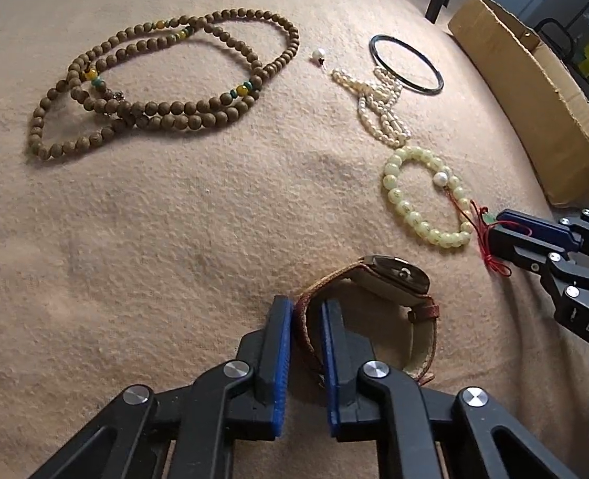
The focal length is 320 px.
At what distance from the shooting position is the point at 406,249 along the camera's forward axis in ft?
0.49

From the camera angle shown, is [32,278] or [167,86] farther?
[167,86]

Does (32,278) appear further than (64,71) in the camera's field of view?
No

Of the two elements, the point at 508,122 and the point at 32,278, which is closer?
the point at 32,278

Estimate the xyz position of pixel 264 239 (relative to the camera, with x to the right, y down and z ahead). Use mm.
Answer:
(-12, 0, 130)

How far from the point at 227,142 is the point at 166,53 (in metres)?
0.07

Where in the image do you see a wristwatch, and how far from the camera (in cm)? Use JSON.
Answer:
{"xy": [393, 276], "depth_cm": 11.7}

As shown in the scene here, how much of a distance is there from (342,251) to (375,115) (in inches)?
3.65

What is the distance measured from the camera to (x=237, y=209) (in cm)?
13.2

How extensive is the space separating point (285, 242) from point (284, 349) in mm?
53

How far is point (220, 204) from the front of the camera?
130mm

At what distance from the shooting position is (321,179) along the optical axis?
0.491 feet

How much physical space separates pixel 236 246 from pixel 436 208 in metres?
0.11

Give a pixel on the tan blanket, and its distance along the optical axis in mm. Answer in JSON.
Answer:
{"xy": [91, 261], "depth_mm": 106}

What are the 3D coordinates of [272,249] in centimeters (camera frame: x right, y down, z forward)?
(-0.9, 0.4, 13.0)

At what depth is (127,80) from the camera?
139 millimetres

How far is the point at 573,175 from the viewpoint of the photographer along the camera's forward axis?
0.18 m

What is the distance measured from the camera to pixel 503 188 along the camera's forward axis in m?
0.20

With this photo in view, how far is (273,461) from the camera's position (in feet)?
0.33
